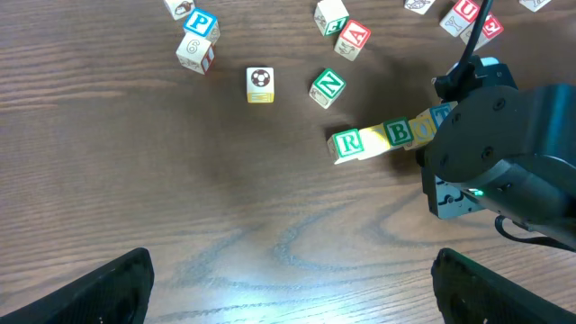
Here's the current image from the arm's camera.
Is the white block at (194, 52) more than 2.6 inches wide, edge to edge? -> no
